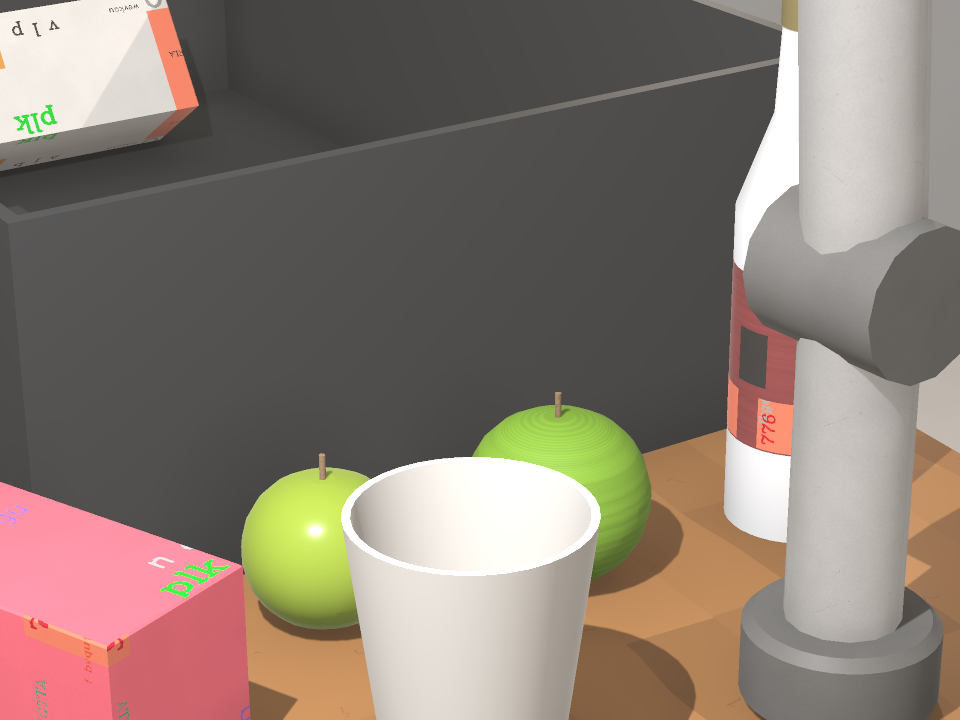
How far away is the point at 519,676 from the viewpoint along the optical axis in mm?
789

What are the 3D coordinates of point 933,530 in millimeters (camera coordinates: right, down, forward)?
(191, 72, 1010)

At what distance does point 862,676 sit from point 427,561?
0.158 m

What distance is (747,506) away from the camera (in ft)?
3.296

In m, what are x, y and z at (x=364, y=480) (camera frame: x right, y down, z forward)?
(-0.045, 0.047, 0.929)

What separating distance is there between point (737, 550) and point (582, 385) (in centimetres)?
10.5

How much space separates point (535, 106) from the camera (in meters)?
1.280

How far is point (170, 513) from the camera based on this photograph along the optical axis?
3.111ft

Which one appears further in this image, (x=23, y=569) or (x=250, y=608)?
(x=250, y=608)

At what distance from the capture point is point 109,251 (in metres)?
0.894

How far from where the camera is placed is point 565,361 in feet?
3.399

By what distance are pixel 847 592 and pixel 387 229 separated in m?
0.242

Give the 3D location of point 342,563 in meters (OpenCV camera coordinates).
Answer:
(-0.052, 0.077, 0.904)

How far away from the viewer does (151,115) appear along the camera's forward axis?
1416mm

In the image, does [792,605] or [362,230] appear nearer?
[792,605]

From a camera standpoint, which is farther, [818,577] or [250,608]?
[250,608]

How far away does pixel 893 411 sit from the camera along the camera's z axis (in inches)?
32.40

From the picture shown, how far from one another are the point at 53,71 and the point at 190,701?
2.166 feet

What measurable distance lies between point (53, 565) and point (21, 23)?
63.8cm

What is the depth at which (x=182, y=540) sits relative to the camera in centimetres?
95.6

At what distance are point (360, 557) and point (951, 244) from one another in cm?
22.2
